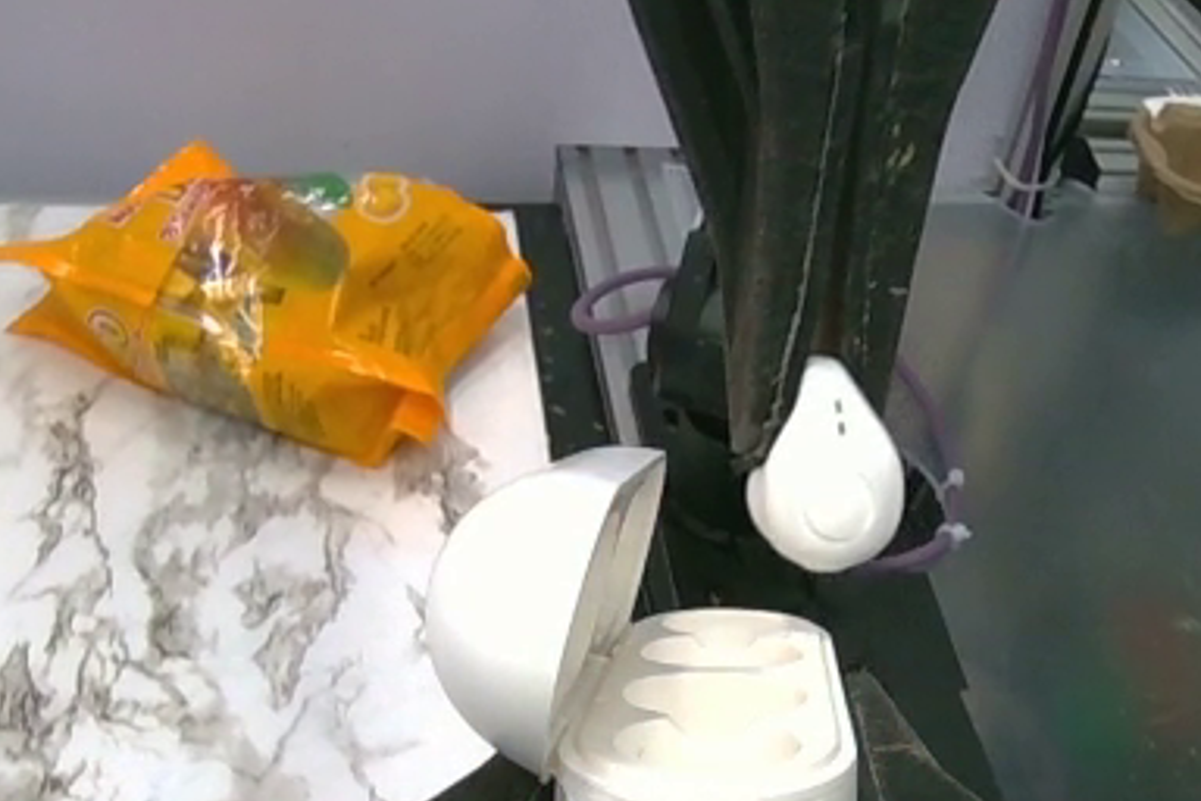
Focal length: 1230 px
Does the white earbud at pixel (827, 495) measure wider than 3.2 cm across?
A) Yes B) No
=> B
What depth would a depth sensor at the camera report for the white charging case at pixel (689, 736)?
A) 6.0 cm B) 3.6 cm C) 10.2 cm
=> C
